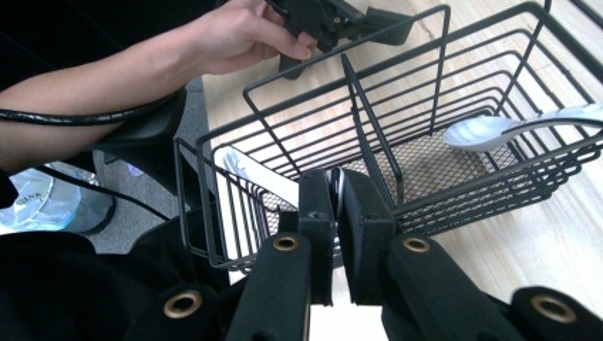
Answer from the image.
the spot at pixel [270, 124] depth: 337 mm
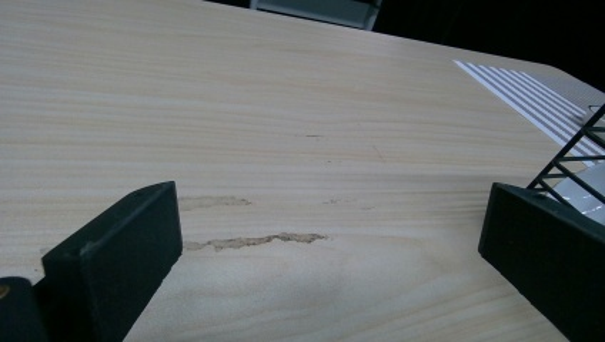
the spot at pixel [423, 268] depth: 154 mm
